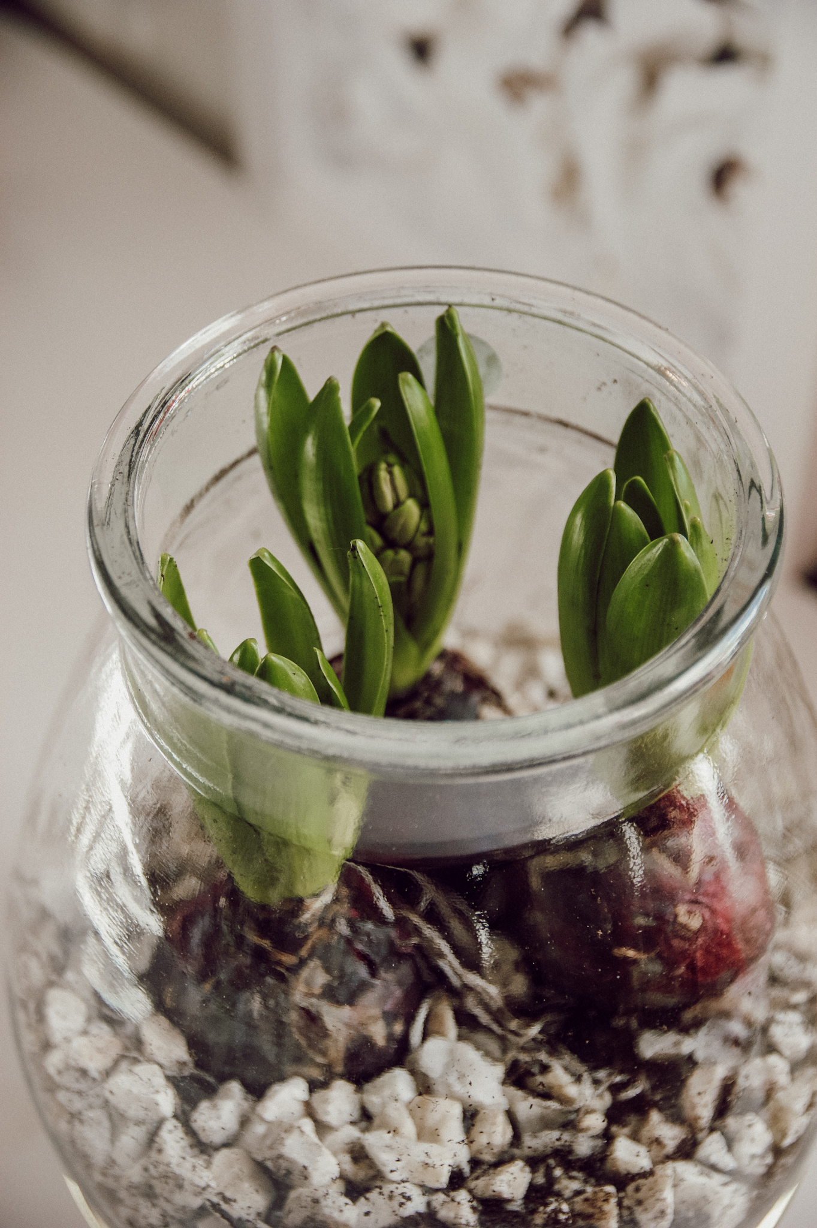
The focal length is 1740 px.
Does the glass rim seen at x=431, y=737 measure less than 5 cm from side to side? No.
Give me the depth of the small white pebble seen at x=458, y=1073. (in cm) 30.7 cm.
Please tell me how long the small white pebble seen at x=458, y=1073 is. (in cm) 1.9 cm.
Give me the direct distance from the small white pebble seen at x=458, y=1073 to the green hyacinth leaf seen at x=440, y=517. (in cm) 11.2 cm.
